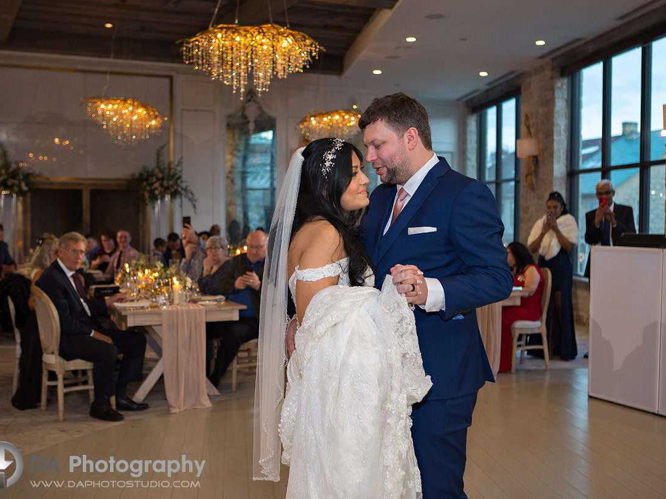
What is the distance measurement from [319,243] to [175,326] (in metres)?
3.27

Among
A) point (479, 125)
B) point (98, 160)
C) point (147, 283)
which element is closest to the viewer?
point (147, 283)

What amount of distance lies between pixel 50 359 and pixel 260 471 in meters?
2.95

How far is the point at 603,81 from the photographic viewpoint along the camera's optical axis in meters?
9.31

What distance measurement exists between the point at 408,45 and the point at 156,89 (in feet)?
17.4

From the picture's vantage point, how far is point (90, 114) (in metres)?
11.1

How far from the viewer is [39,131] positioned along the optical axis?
37.7 ft

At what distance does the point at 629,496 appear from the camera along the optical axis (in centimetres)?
350

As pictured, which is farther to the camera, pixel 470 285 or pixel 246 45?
pixel 246 45

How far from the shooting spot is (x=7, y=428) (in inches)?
187

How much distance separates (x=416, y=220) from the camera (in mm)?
2248

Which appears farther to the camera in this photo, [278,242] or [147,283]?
[147,283]

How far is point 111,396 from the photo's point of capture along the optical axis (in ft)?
16.5

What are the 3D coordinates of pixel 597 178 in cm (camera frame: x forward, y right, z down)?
(957, 409, -110)

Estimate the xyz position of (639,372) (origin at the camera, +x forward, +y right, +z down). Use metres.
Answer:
(5.09, 2.51, 1.01)

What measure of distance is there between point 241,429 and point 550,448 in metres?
2.24

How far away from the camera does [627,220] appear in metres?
7.57

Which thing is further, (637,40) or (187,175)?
(187,175)

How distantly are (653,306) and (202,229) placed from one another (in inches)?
360

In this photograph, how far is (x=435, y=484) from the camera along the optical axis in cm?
220

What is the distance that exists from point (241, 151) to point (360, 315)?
11.0 metres

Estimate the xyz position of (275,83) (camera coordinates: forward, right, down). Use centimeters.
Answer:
(1287, -120, -347)

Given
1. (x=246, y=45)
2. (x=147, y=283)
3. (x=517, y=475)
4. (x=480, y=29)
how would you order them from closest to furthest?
(x=517, y=475), (x=147, y=283), (x=246, y=45), (x=480, y=29)
